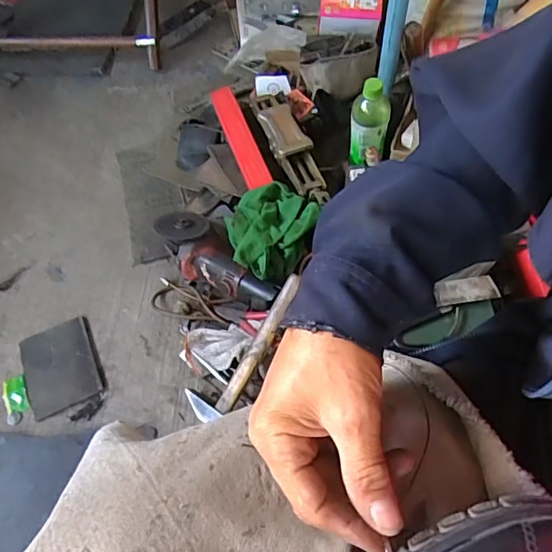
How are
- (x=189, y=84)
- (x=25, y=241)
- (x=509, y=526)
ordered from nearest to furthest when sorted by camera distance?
(x=509, y=526) → (x=25, y=241) → (x=189, y=84)

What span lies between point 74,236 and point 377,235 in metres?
0.763

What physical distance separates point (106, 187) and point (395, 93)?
618 mm

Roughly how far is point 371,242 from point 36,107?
3.346 ft

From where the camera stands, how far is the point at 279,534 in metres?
0.263

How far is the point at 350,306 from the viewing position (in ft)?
0.880

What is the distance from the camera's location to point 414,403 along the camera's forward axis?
13.11 inches

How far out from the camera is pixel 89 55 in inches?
42.83

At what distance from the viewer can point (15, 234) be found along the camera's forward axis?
0.907 meters

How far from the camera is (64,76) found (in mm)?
1092

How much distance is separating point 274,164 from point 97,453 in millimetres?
642

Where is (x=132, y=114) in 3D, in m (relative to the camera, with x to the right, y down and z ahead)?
(-0.309, -0.348, 1.057)

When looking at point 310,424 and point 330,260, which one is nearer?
point 310,424

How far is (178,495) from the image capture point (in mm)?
276

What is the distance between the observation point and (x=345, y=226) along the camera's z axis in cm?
29.2

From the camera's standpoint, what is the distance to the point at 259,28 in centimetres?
110.5

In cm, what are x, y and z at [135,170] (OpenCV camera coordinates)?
(-28.0, -21.0, 98.2)

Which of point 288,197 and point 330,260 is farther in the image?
point 288,197

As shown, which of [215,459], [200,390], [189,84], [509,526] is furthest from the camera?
[189,84]

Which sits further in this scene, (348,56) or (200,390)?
(348,56)

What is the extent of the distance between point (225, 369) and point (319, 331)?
1.687 ft

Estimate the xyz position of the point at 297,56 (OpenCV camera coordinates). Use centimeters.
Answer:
(4.4, -45.7, 101.8)

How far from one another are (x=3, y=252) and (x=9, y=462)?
14.98 inches
